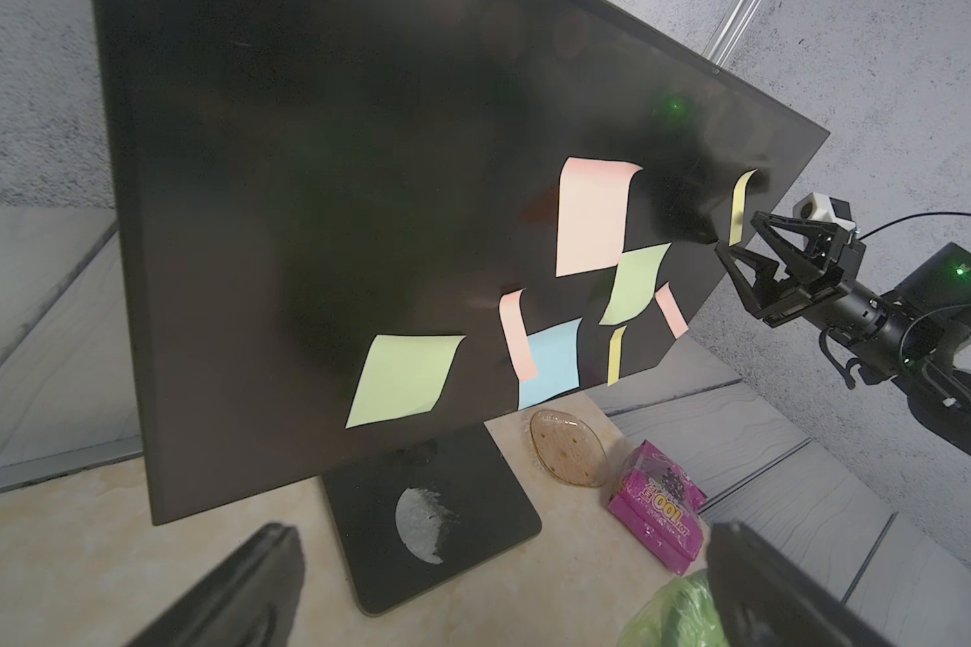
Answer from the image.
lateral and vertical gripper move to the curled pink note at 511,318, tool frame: right: 22 mm / down: 98 mm
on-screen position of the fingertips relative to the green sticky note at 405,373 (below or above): below
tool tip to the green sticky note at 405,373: 240 mm
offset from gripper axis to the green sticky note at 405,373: left: 61 mm / down: 119 mm
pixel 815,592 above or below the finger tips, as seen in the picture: below
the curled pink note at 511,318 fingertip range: 259 mm
